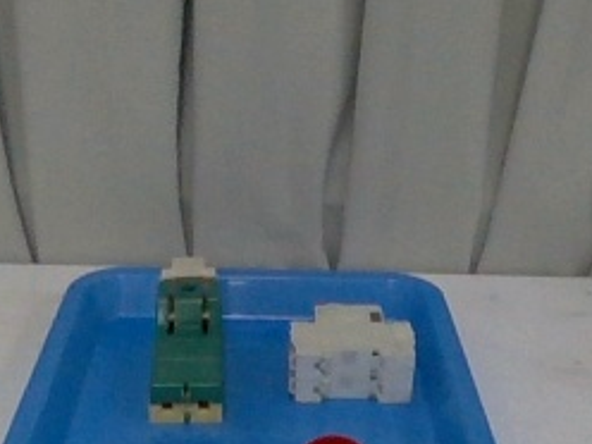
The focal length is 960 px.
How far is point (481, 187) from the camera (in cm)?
69.5
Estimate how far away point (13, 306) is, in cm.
69.6
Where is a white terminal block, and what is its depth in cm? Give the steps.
Pixel: (347, 352)
Opposite edges: (290, 353), (414, 353)
Apparent span = 414 - 290 = 124 px
Actual span ~ 7.6 cm
Depth = focal length * actual span / apparent span = 960 * 7.6 / 124 = 58.8 cm
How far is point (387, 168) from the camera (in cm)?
68.6
